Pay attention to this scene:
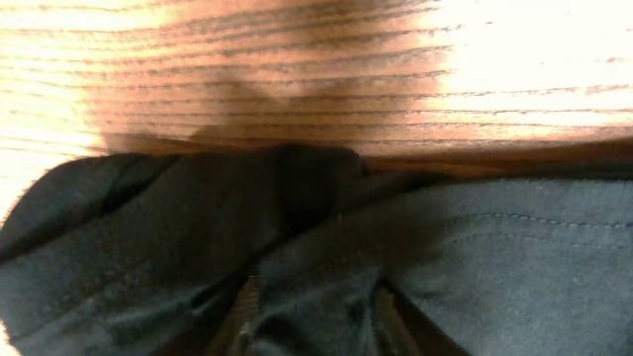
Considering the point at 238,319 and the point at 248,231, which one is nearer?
the point at 238,319

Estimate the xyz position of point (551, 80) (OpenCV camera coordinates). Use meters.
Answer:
(0.069, -0.029, 0.094)

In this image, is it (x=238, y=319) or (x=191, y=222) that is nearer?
(x=238, y=319)

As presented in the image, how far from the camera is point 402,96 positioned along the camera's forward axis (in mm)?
104

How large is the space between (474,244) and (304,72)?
0.257 ft

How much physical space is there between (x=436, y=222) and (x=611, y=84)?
6.4 centimetres

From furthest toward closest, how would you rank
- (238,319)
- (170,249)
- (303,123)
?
(303,123) > (170,249) > (238,319)

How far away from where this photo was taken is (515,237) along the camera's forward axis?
0.100 metres

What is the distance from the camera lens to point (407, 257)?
101mm

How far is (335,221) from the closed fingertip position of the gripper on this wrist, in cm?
2.2

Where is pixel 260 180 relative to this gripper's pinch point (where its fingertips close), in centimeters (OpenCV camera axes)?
(-1.8, -3.3, 1.2)

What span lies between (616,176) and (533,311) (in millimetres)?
50

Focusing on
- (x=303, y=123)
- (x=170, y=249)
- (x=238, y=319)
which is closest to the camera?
(x=238, y=319)

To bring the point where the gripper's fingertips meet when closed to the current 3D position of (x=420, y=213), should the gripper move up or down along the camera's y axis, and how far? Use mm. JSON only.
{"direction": "up", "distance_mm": 23}

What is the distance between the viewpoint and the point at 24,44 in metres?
0.119

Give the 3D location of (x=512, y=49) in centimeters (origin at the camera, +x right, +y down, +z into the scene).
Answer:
(5.6, -3.7, 9.2)

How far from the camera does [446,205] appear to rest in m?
0.100

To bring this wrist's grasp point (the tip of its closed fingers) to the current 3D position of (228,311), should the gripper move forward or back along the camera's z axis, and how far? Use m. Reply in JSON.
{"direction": "back", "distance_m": 0.025}

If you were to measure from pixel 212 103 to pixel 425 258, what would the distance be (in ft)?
0.300

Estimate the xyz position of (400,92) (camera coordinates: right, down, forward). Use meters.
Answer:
(0.027, -0.028, 0.104)

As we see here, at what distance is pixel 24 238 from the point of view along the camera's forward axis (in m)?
0.100

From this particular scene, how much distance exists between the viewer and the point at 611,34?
86mm

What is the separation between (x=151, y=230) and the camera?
9.6cm

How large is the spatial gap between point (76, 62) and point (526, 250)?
0.170 metres

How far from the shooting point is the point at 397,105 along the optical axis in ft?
0.348

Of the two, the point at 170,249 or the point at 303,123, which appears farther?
the point at 303,123

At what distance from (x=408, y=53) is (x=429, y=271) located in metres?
0.069
